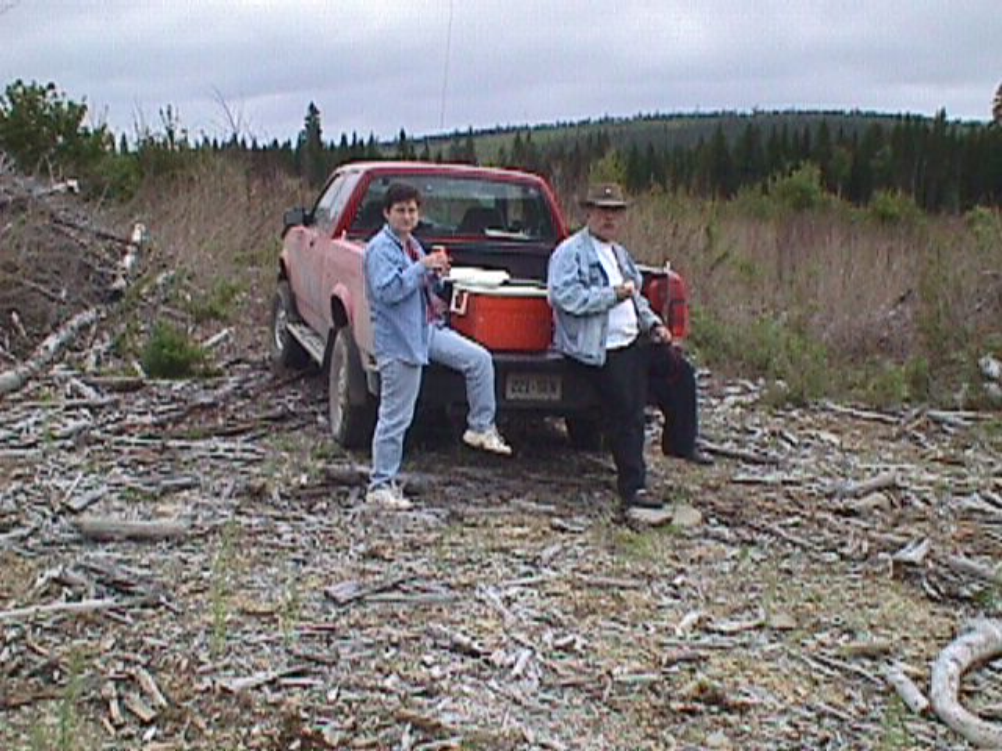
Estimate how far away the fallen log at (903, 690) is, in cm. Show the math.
Edges: (888, 666), (925, 712)
Real size ~ 23.3 cm
Size in the image = sqrt((925 - 888)**2 + (712 - 666)**2) = 59 px
Focal length ~ 1260 px
Depth = focal length * real size / size in the image = 1260 * 23.3 / 59 = 497.6 cm
